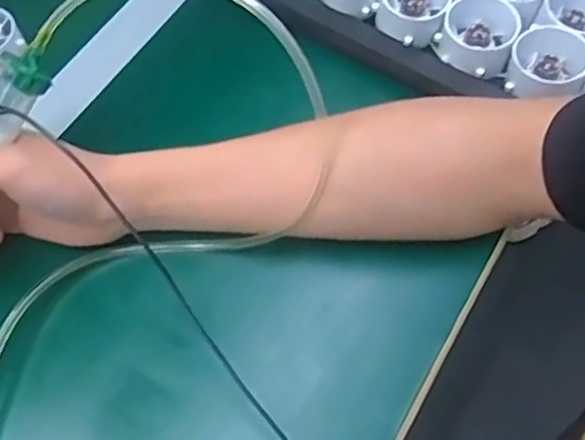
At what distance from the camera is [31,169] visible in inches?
14.40

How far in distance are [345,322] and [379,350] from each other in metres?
0.03

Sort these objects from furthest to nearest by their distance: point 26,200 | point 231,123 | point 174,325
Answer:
point 231,123, point 174,325, point 26,200

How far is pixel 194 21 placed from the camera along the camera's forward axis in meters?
0.43

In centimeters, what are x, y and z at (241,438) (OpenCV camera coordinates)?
(-3.0, 12.6, 39.6)

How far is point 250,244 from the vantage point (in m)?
0.43

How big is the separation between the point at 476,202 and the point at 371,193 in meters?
0.06

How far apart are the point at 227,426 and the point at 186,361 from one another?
0.04 meters

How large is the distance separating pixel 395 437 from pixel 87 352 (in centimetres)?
18.9

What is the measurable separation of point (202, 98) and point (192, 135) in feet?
0.10

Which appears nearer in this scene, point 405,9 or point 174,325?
point 174,325

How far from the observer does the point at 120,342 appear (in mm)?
412

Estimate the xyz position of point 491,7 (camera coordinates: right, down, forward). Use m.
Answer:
(0.139, -0.149, 0.476)

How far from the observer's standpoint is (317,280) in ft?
1.41

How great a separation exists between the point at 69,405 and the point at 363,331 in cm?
18.2

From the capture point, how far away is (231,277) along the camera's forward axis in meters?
0.42

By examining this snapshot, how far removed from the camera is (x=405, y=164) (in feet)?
1.28

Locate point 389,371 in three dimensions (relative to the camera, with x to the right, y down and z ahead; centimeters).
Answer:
(5.7, 9.0, 41.3)

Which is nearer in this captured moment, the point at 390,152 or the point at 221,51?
the point at 390,152

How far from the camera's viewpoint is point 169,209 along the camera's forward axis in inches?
16.34

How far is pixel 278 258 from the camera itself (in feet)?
1.41

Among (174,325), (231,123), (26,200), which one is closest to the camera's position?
(26,200)

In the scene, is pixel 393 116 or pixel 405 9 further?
pixel 405 9
